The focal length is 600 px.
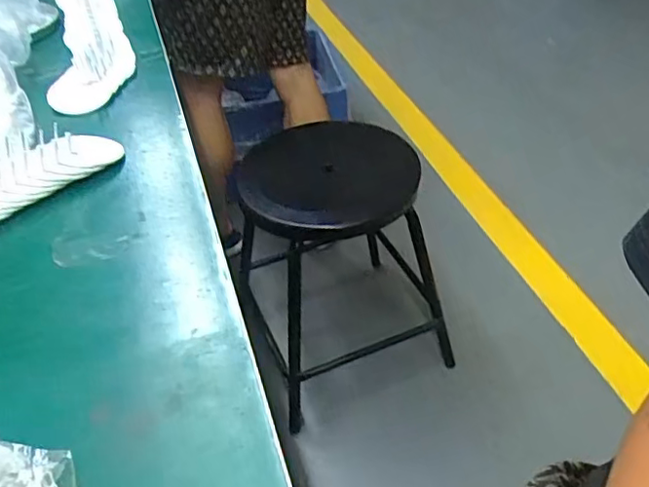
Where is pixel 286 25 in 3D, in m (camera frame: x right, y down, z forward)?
(-0.074, -0.419, 1.170)

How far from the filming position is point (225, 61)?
42.27 inches

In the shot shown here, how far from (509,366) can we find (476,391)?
8.7cm

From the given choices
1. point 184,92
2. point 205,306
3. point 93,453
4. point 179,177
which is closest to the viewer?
point 93,453

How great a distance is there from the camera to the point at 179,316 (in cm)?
39.5

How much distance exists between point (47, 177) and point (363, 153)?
695 mm

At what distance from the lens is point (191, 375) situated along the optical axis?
0.359 metres

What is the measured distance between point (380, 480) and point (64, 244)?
82.3 cm

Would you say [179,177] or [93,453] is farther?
[179,177]

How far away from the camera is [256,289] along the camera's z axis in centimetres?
125.6

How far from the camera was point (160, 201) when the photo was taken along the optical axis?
49.3 centimetres

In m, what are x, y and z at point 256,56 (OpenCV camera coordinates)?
(-0.124, -0.342, 1.114)

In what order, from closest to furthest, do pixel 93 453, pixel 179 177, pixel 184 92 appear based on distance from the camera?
pixel 93 453 → pixel 179 177 → pixel 184 92

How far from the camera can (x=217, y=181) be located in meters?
1.361

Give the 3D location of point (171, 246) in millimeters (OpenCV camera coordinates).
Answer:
(-115, 3, 451)

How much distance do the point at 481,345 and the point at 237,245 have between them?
0.667 m

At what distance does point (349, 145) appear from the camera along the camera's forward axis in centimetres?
109.5

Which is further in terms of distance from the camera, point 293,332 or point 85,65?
point 293,332

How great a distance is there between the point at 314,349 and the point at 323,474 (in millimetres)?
248

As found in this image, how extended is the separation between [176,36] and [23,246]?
670 mm

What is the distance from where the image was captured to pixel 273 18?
112.8 centimetres

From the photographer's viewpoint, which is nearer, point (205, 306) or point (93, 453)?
point (93, 453)

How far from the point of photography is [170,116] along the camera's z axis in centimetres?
58.4
